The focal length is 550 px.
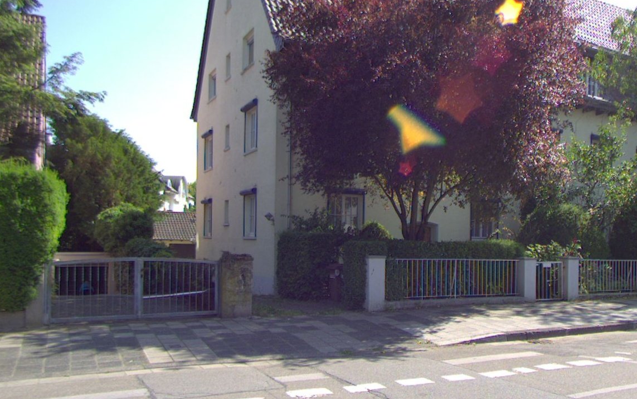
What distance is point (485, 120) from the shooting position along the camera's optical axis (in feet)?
34.9

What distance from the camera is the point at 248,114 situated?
20.4 meters

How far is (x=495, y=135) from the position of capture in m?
11.2

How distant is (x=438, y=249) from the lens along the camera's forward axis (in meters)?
13.2

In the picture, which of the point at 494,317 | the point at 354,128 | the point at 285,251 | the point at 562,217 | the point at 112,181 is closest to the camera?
the point at 494,317

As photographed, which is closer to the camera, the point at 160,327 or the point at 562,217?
the point at 160,327

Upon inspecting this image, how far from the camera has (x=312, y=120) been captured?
13059mm

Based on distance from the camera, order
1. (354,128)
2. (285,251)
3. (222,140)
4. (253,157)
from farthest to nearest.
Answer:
(222,140), (253,157), (285,251), (354,128)

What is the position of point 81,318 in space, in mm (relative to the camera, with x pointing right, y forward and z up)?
(-3903, 9184, -1900)

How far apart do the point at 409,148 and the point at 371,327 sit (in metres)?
4.09

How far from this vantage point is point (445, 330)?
9.25 metres

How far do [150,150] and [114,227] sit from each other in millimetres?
13860

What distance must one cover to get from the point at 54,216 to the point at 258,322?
3.92m

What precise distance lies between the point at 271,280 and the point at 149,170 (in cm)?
1767

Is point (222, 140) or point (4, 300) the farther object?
point (222, 140)

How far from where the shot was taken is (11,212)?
8.79 metres

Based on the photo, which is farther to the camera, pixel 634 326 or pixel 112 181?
pixel 112 181

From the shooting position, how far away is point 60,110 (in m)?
16.2

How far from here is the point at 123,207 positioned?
23.4 meters

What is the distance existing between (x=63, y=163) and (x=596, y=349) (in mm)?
28038

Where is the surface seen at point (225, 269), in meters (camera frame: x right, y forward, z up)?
(-1.75, 10.47, -1.28)

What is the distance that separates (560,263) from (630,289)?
2714 mm

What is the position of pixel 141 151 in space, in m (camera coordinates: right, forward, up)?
(-10.61, 34.09, 2.73)
